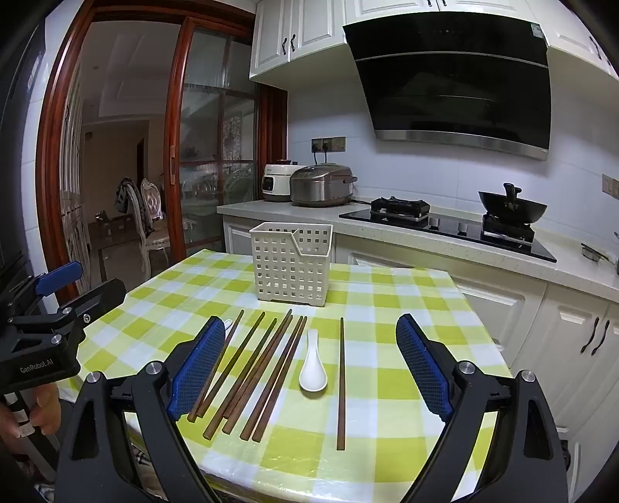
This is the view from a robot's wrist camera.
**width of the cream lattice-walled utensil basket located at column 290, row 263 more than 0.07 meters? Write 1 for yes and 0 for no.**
1

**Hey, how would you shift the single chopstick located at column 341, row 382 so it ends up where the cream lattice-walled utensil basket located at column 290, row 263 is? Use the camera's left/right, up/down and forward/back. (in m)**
Left by 0.077 meters, up by 0.152 meters, forward by 0.162 meters

